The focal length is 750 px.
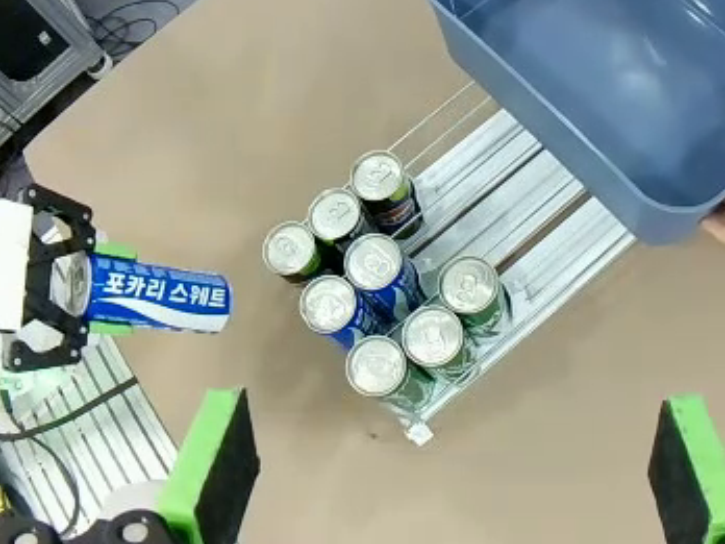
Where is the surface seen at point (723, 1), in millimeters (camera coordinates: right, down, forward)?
(287, -214, 520)

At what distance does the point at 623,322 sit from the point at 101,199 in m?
0.657

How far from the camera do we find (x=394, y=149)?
0.840 metres

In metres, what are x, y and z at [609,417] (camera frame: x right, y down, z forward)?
(0.237, 0.145, 0.694)

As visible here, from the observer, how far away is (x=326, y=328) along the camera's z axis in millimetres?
649

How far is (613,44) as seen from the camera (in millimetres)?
577

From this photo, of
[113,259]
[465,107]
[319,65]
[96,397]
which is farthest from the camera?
[96,397]

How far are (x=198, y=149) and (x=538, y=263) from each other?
44.3 centimetres

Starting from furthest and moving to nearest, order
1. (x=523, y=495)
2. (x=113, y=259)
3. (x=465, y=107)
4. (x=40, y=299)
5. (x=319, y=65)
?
(x=319, y=65) → (x=465, y=107) → (x=523, y=495) → (x=113, y=259) → (x=40, y=299)

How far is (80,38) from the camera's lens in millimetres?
1961

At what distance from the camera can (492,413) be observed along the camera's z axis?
2.384 ft

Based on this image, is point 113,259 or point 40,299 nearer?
point 40,299

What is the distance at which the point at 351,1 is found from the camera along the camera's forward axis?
0.923m

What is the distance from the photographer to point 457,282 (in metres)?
0.629

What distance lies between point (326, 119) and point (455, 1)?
30.5cm

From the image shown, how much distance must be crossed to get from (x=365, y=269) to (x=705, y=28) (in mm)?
358

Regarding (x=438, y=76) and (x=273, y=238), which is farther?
(x=438, y=76)

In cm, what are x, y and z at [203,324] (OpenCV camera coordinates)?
(-13.1, 4.4, 60.6)

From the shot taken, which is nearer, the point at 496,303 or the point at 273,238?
the point at 496,303

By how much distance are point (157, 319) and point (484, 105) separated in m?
0.450

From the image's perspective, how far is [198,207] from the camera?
89.1cm

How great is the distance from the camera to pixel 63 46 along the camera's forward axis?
2005 mm

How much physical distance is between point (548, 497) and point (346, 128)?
0.469 meters
